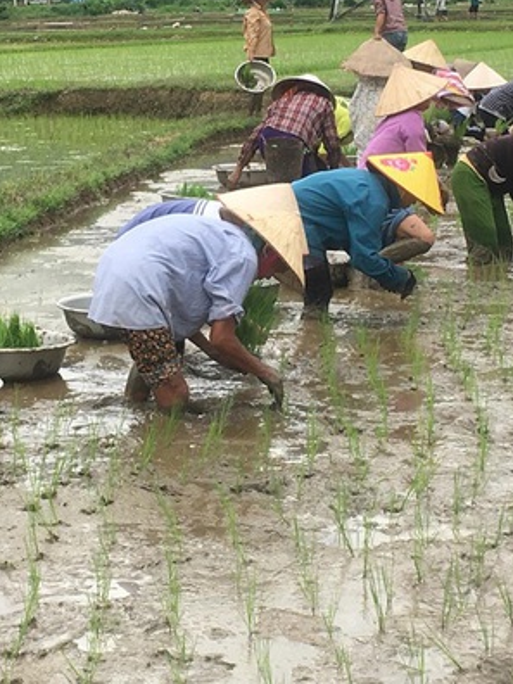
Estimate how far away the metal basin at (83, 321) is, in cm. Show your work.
Edges: (58, 300), (124, 339)
True size ≈ 33.6 cm
Size in pixels = √((124 − 58)² + (339 − 300)²) = 77 px
Focal length ≈ 1430 px
Depth = focal length × true size ÷ size in pixels = 1430 × 33.6 ÷ 77 = 624.0 cm
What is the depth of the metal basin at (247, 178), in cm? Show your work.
Edges: (216, 178), (266, 170)
True size ≈ 33.2 cm
Size in pixels = √((266 − 216)² + (178 − 170)²) = 51 px
Depth = focal length × true size ÷ size in pixels = 1430 × 33.2 ÷ 51 = 930.9 cm
